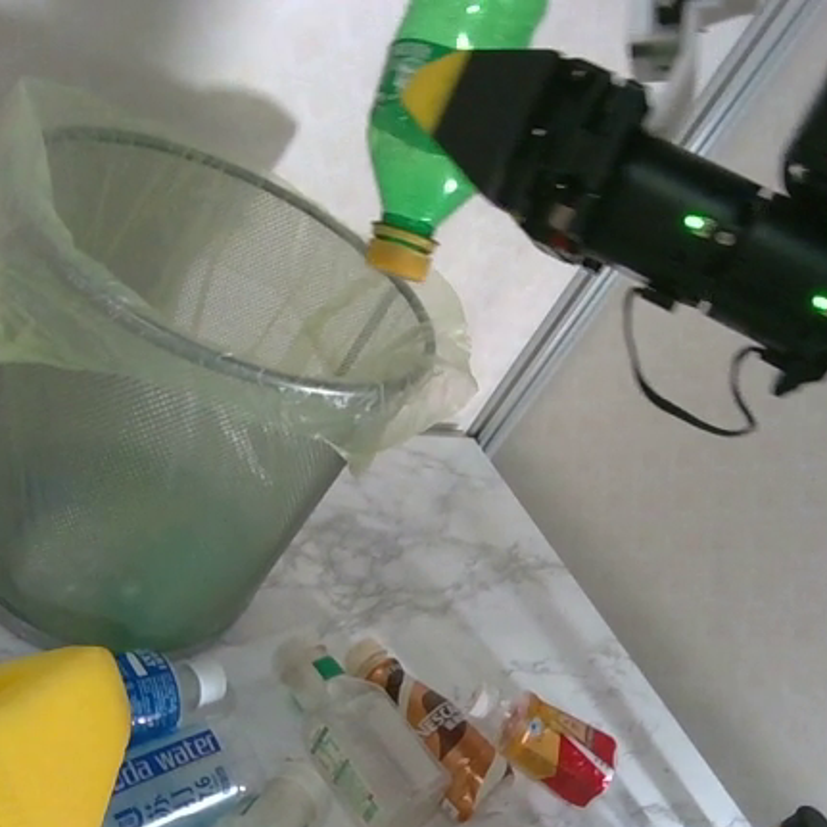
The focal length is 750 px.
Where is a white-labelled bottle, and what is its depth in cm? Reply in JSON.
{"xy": [382, 776], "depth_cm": 51.3}
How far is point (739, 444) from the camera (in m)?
0.851
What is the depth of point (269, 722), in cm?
55.2
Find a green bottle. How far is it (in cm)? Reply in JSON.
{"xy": [421, 183], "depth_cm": 32.8}
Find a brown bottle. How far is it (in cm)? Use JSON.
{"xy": [476, 768], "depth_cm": 55.0}
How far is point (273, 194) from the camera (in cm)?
55.8
